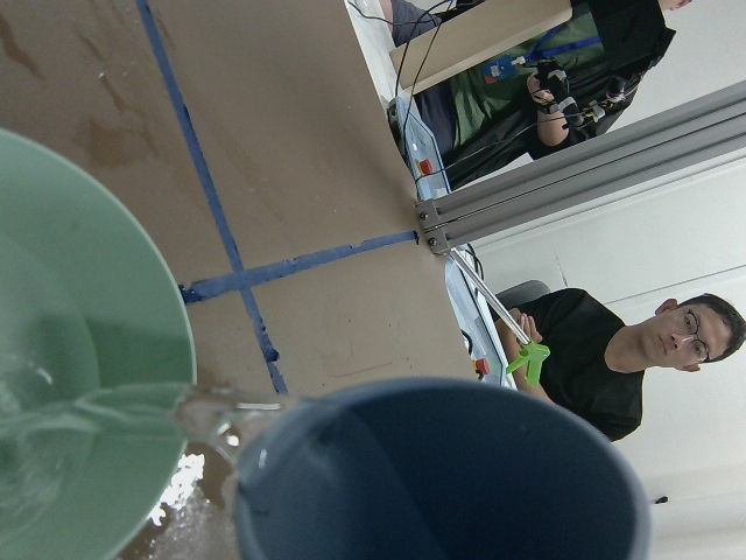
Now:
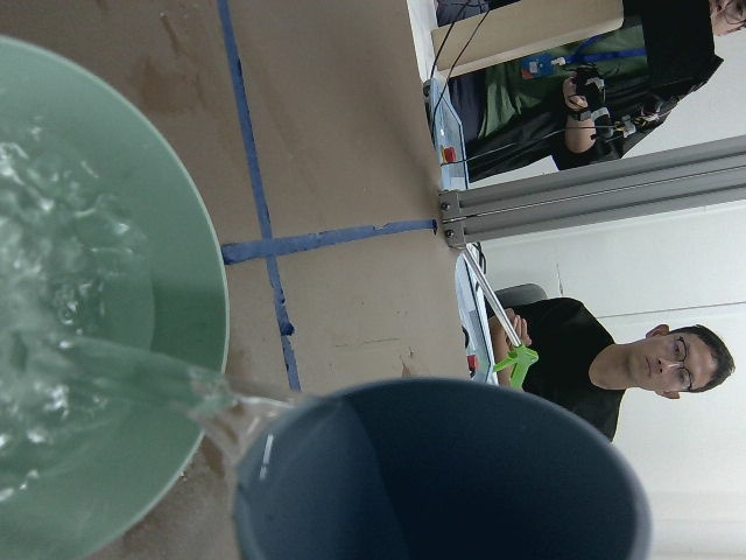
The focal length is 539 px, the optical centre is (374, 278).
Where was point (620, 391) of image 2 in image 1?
[639, 372]
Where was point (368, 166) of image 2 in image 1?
[336, 188]
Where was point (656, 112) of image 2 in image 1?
[621, 92]
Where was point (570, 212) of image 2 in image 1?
[545, 202]
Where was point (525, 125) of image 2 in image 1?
[497, 127]
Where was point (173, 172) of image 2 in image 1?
[118, 217]
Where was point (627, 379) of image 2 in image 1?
[644, 360]
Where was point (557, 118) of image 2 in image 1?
[528, 115]
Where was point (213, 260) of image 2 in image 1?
[172, 297]
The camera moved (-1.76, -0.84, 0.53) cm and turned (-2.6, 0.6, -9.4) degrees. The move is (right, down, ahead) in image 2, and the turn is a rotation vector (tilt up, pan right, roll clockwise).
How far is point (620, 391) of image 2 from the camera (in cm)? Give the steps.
In image 1: (639, 372)
Lens distortion: small
With the camera's turn undone = (639, 372) rotated by (2.6, -0.6, 9.4) degrees = (613, 388)
Disparity in x = 613 - 620 = -7 px, too small to triangulate
Depth ≈ 156.1 cm
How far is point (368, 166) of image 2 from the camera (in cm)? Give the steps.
In image 1: (336, 188)
Lens distortion: small
With the camera's turn undone = (336, 188) rotated by (2.6, -0.6, 9.4) degrees = (347, 157)
Disparity in x = 347 - 368 = -21 px
Pixels from centre = 347 - 374 = -27 px
Depth = (focal length · move right - pixels from centre · move ahead) / disparity = (539 · (-1.76) - (-27) · 0.53) / (-21) = (-948.64 - (-14.31)) / (-21) = -934.33 / (-21) = 44.5 cm
